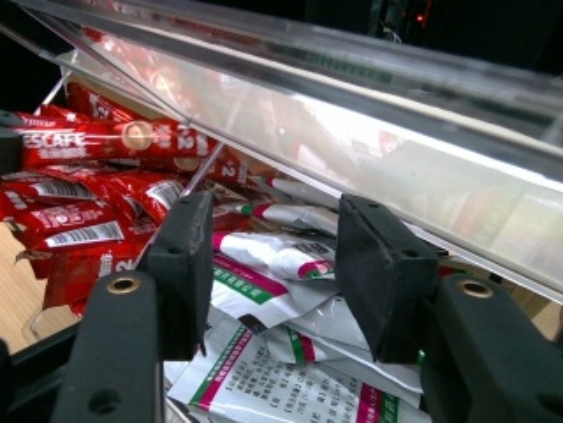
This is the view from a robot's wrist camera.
<question>How far apart are point 308,339 and point 333,302 in real space, point to point? In metres, please.</question>
<answer>0.018 m</answer>
<question>Is point 308,339 at less than 0.11 m from the camera? Write 1 for yes and 0 for no.</question>
<answer>0</answer>
<question>Estimate how far from the lens point 219,281 is. In metres, please.</question>
<answer>0.151 m</answer>
<question>I want to know how far point 461,296 is from the camera. In metres, please.</question>
<answer>0.070 m</answer>
